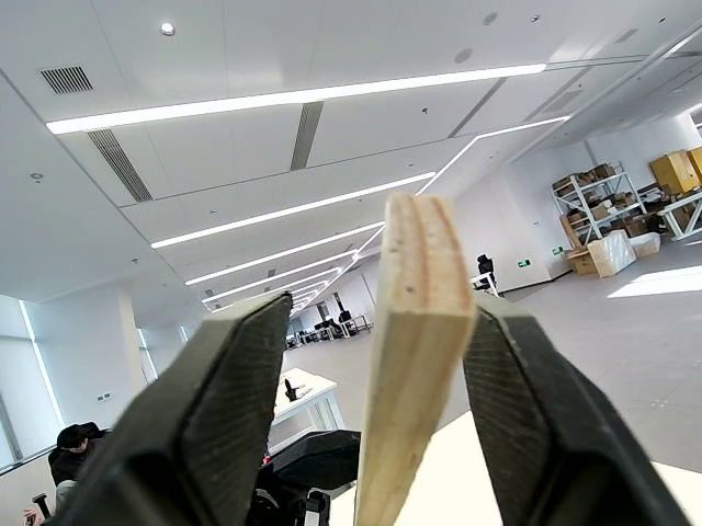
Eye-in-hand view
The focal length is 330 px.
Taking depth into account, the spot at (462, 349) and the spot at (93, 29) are 2.351 m apart.
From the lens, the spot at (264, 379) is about 0.088 m away.
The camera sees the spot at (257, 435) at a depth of 0.088 m.
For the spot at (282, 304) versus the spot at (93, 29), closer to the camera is the spot at (282, 304).
